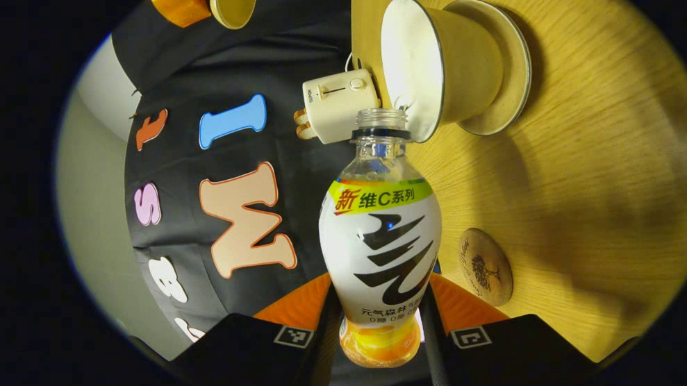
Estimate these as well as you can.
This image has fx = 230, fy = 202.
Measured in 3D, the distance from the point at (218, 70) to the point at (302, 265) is 86.5 cm.
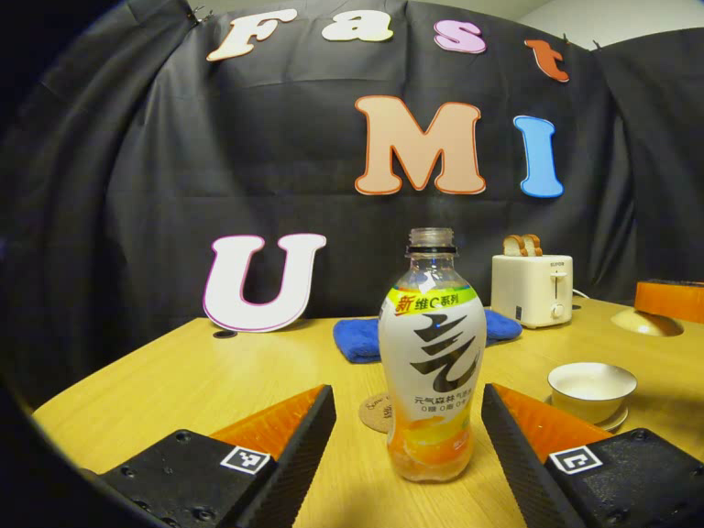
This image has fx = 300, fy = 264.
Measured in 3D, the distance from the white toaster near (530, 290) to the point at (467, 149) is 47.2 cm.
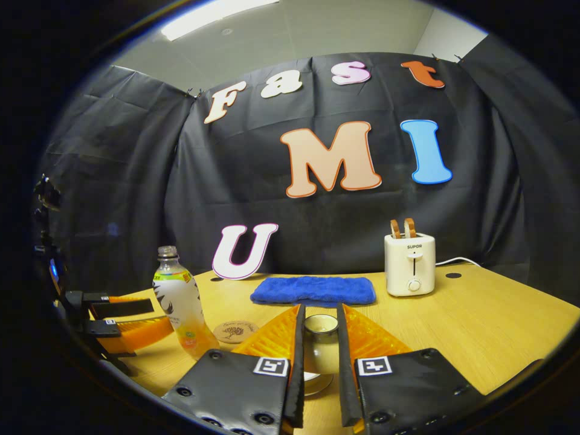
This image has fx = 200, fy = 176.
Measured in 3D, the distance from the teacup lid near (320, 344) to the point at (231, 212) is 86.4 cm.
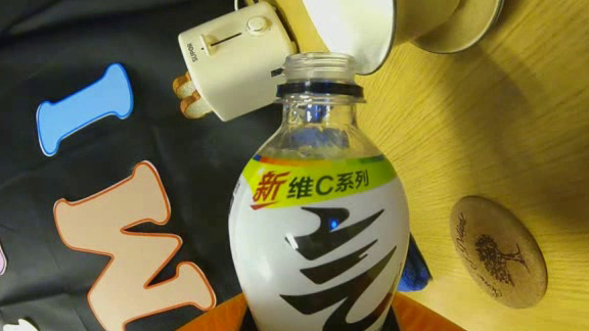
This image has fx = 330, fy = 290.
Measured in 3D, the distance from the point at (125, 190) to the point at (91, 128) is 18.7 cm.
